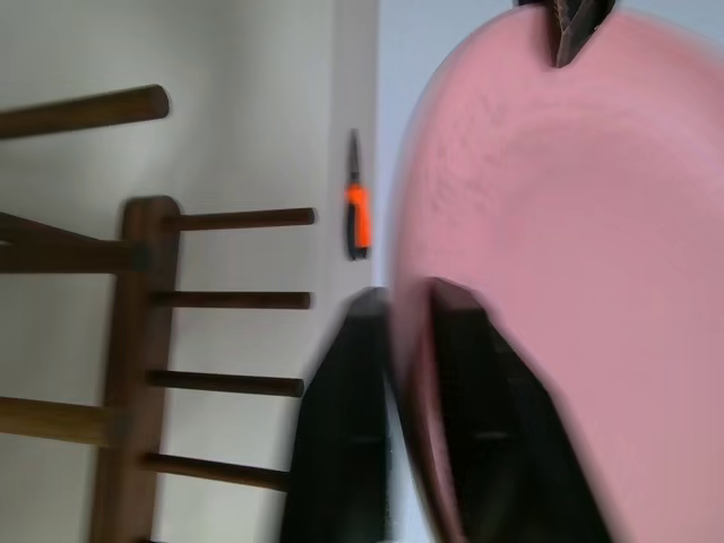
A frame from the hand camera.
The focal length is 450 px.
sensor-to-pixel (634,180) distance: 160 mm
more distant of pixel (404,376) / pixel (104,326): pixel (104,326)
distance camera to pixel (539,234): 136 mm
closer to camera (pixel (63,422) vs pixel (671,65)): pixel (63,422)
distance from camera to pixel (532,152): 141 mm
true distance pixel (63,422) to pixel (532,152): 146 mm
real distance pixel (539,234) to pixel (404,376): 79 mm
